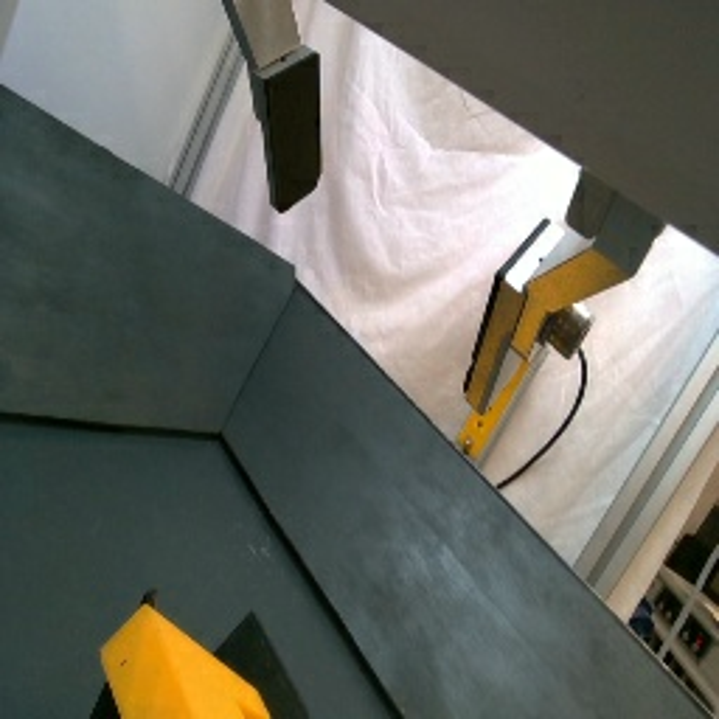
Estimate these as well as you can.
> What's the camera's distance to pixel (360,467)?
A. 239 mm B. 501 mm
B
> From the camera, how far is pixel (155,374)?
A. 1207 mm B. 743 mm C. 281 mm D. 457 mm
D
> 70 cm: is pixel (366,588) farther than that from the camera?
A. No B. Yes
A
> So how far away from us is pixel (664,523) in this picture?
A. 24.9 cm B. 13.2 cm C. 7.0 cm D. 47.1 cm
D
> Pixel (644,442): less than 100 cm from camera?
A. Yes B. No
A
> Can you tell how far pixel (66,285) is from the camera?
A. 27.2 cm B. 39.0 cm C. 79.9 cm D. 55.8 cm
B
